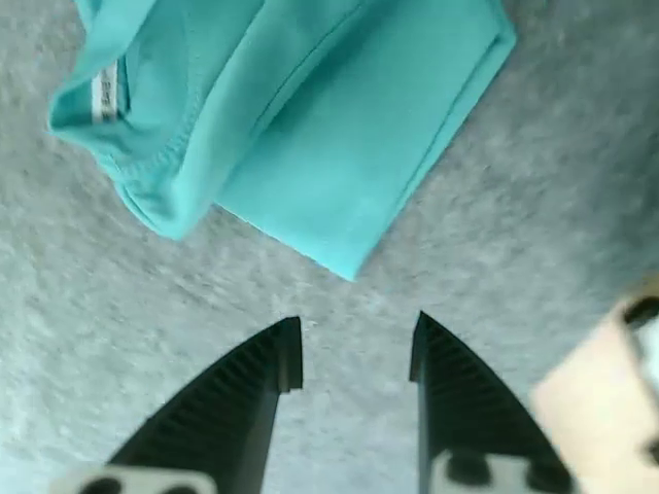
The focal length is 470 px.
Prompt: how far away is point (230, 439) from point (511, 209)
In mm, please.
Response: approx. 125 mm

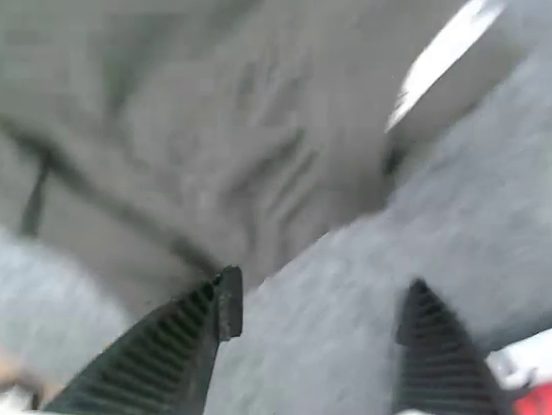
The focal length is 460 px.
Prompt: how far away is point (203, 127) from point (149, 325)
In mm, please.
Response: approx. 108 mm

